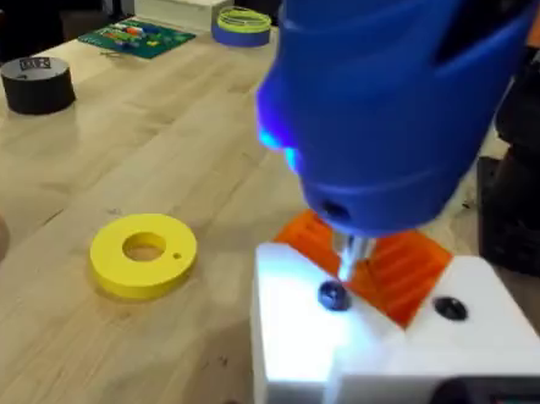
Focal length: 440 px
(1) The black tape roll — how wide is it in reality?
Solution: About 0.082 m.
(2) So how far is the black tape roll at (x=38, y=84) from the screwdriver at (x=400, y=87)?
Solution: About 0.560 m.
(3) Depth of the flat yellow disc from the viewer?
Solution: About 0.385 m.
